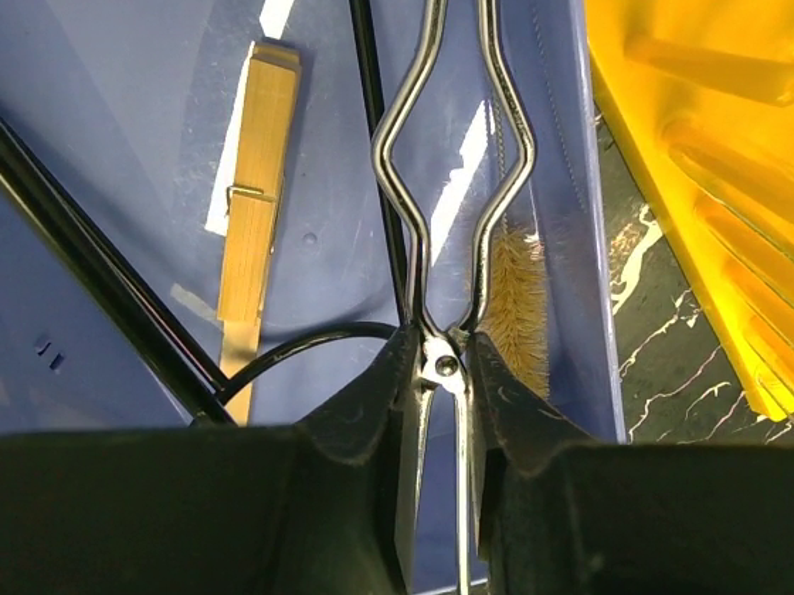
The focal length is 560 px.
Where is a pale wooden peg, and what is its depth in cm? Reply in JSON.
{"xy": [258, 207], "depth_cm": 17.4}
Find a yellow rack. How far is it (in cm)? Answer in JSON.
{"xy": [709, 78], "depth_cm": 12.6}
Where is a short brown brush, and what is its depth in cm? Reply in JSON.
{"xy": [518, 313], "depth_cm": 20.0}
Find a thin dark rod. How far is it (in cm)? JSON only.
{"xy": [367, 94], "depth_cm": 16.8}
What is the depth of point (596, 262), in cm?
14.2
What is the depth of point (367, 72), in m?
0.17
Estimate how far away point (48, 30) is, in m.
0.15
